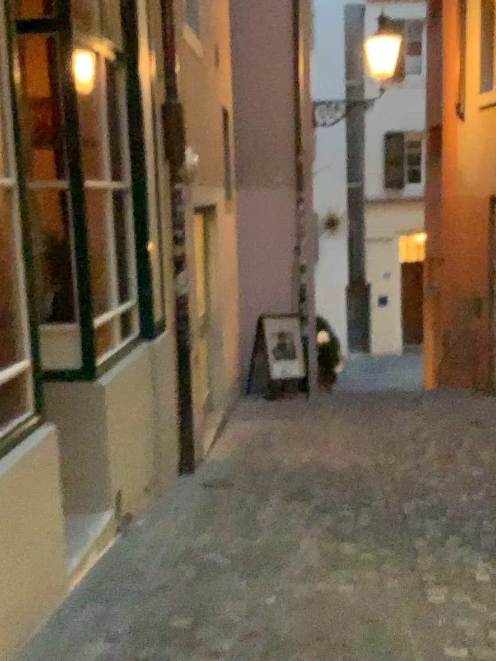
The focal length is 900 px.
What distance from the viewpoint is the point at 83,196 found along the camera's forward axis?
4.70 meters

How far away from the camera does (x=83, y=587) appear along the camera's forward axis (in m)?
3.98

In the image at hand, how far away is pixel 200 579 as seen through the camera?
4.11 meters

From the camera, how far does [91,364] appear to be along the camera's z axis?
4890mm

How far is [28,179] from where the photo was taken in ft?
13.9

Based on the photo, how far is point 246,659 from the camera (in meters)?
3.23

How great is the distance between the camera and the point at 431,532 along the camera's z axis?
485 cm

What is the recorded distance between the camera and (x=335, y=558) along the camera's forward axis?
447 cm
